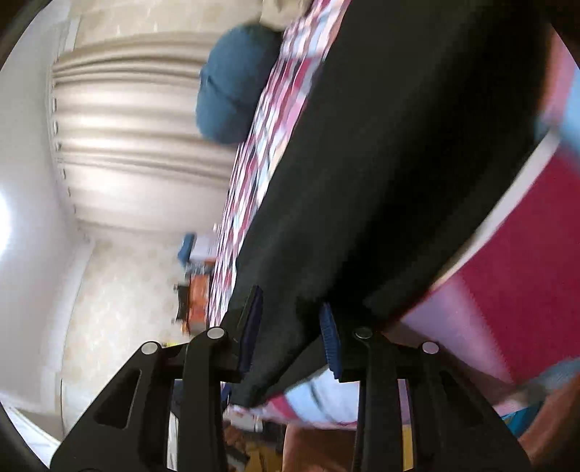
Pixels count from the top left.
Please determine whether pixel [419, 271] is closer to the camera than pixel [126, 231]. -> Yes
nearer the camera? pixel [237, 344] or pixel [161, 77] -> Pixel [237, 344]
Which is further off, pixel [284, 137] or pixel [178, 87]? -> Pixel [178, 87]
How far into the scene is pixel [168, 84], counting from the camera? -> 115.9 centimeters
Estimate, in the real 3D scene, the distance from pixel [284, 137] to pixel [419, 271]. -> 26.6 centimeters
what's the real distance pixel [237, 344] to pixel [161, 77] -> 179.5 centimeters
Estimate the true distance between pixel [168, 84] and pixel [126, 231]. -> 175.1 centimeters
